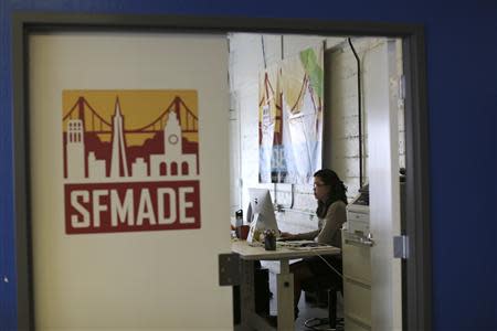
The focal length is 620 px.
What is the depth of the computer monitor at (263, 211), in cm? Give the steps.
Edges: (255, 187), (254, 241)
True size ~ 39.2 cm
Apparent size = sqrt((255 - 254)**2 + (241 - 187)**2) = 54 px
Distance from the camera = focal length * true size / apparent size = 620 * 39.2 / 54 = 450.1 cm
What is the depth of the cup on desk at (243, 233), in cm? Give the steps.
Edges: (243, 224), (243, 240)
True size ~ 11.6 cm
Apparent size = 240 - 224 = 16 px
Distance from the camera = focal length * true size / apparent size = 620 * 11.6 / 16 = 449.5 cm
